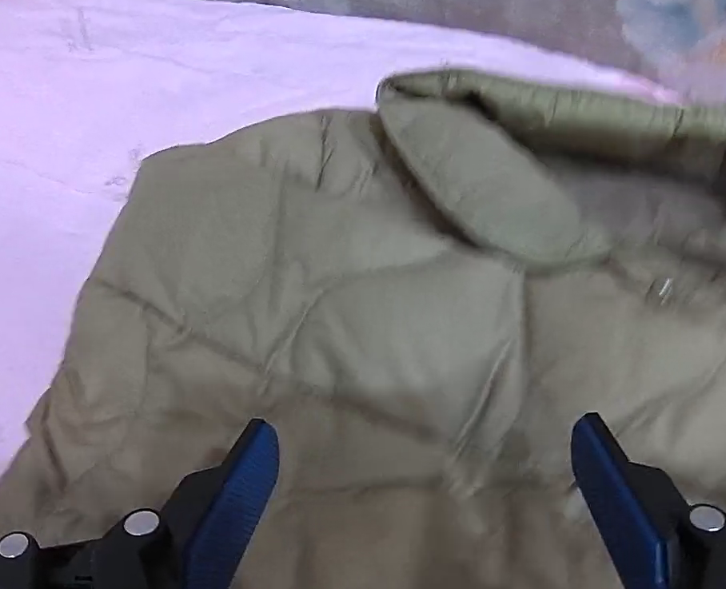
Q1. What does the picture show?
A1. A quilted, collared olive-coloured jacket lies on a pale pinkish-purple surface, with two gripper fingers at the bottom edge.

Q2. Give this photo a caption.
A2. A puffy olive jacket lies spread out in front of a robot gripper.

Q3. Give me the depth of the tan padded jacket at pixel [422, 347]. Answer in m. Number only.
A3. 0.188

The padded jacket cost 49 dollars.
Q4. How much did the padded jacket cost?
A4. 49 dollars

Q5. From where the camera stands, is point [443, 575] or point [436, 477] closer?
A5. point [443, 575]

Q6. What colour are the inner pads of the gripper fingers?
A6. Dark blue

